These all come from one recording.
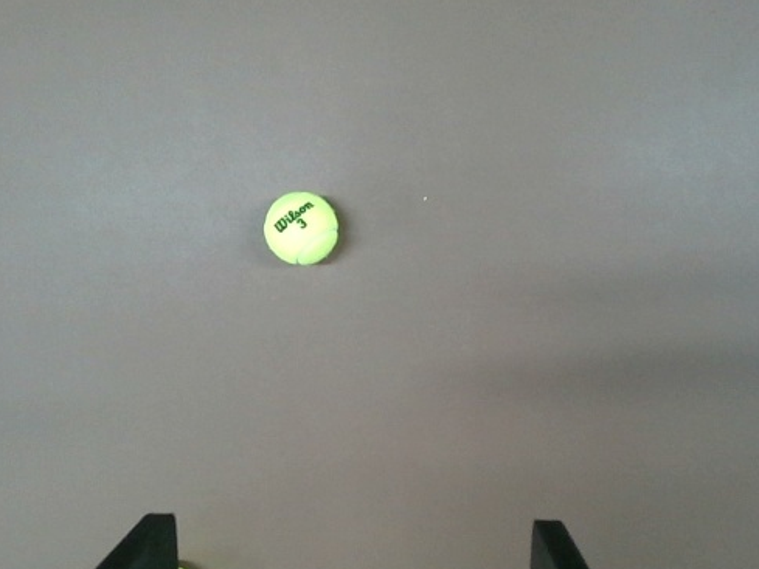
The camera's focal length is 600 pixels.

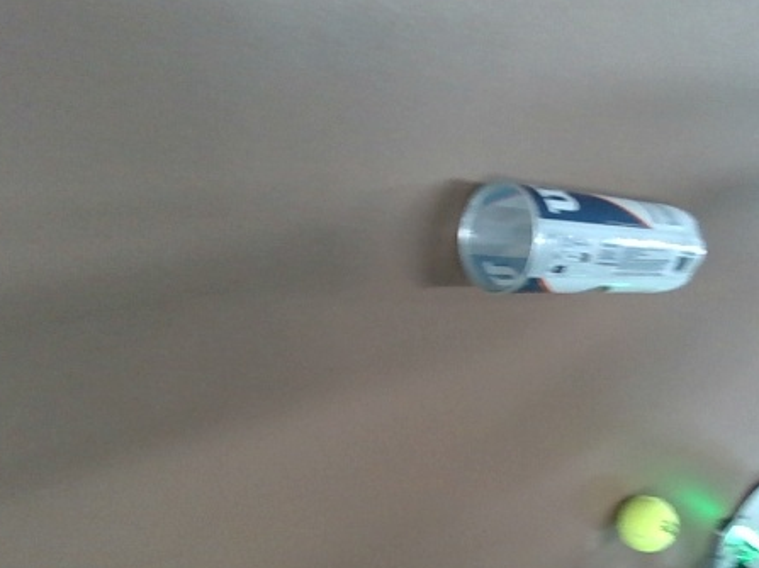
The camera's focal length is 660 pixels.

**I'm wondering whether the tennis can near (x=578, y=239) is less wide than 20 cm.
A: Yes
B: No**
A

